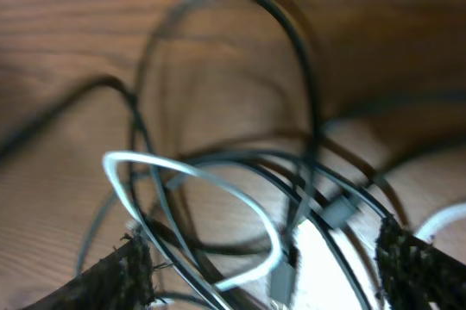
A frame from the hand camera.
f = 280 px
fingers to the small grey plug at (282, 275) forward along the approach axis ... 5 centimetres
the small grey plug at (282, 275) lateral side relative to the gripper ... Right
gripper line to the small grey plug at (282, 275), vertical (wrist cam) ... Down by 6 centimetres
